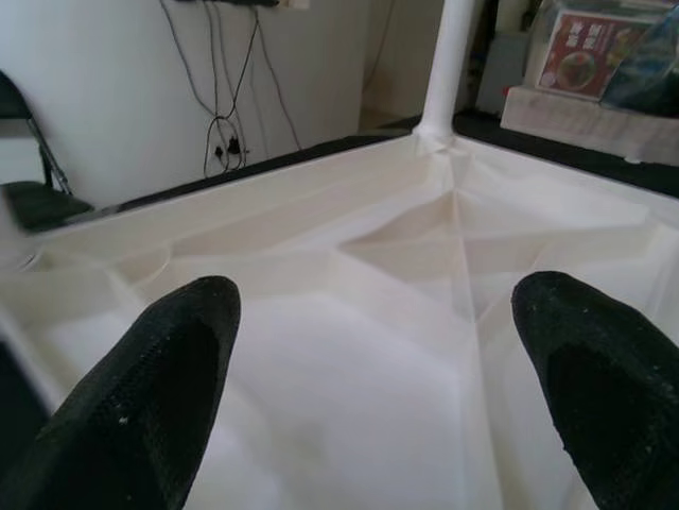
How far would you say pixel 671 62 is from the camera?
2.931 ft

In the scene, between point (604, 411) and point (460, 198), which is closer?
point (604, 411)

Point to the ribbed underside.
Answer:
(424, 244)

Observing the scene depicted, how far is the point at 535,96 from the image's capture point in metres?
1.051

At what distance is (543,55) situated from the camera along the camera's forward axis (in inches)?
41.10

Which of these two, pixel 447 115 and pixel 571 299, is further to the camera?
pixel 447 115

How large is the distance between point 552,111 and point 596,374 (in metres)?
1.137

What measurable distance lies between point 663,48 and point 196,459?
3.875 ft

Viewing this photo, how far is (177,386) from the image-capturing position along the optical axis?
0.231 feet

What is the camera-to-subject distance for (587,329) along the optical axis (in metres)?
0.076

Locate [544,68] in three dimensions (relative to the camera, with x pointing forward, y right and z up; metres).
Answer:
(1.044, 0.505, 0.456)

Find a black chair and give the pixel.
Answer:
[32, 196]

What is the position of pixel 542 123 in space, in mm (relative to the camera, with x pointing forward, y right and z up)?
(1055, 504, 323)

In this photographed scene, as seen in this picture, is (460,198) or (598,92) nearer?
(460,198)

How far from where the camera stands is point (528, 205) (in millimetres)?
348

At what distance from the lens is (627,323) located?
7.3cm

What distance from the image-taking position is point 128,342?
6.8 cm

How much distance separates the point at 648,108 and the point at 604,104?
0.086 meters

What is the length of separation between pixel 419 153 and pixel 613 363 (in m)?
0.364
